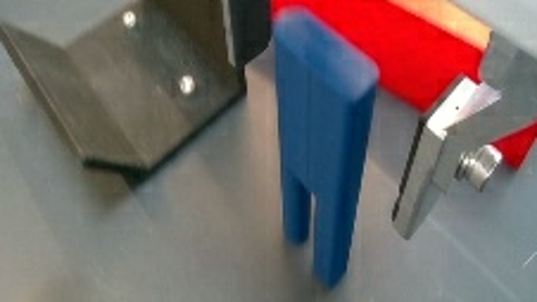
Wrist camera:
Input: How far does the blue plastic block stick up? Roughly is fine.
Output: 0.10 m.
